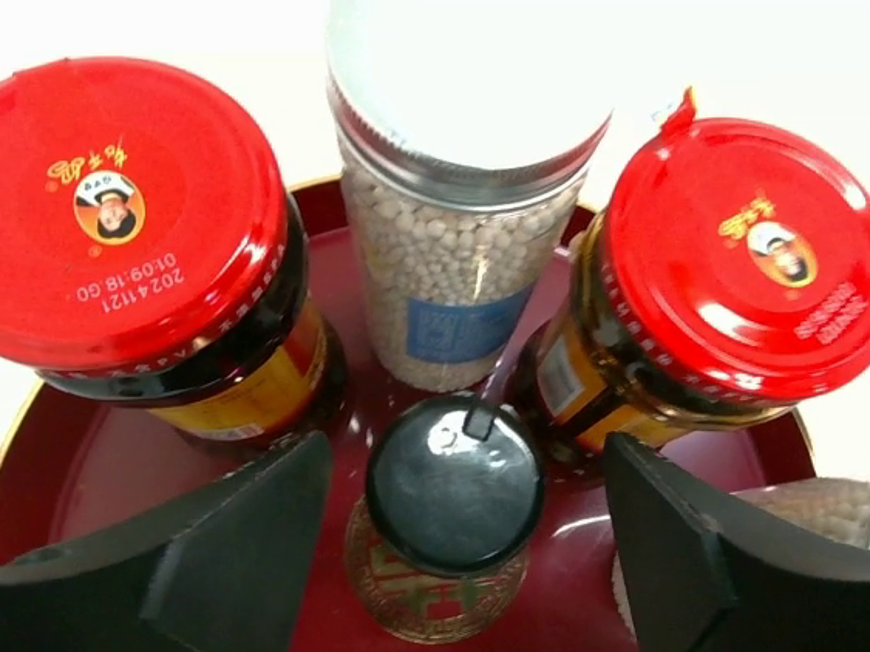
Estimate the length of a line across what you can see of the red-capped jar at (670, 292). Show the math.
True size ≈ 6.2 cm
Opposite edges: (585, 235), (821, 393)
Size in pixels = √((821 - 585)² + (393 - 235)²) = 284 px
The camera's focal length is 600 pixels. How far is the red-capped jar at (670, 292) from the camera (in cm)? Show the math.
Depth = focal length × true size / size in pixels = 600 × 6.2 / 284 = 13.1 cm
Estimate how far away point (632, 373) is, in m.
0.14
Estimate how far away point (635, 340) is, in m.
0.12
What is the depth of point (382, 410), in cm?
24.2
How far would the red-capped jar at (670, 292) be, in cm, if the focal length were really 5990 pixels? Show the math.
Depth = focal length × true size / size in pixels = 5990 × 6.2 / 284 = 130.8 cm
